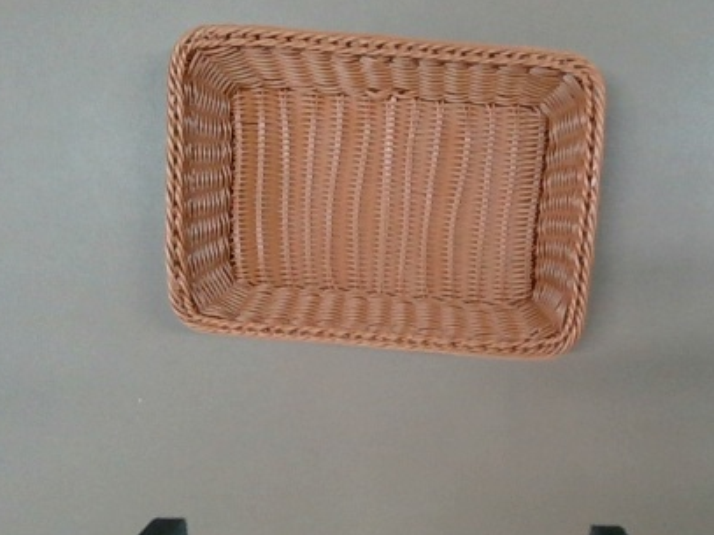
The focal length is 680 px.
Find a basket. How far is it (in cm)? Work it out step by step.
Position in the image: (378, 192)
Opposite edges: (168, 174), (595, 208)
Span in the image = √((595 − 168)² + (208 − 174)²) = 428 px
Physical span ≈ 34.2 cm
Depth = focal length × physical span ÷ span in the image = 680 × 34.2 ÷ 428 = 54.3 cm
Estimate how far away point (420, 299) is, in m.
0.614
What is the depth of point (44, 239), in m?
0.612
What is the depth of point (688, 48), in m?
0.582
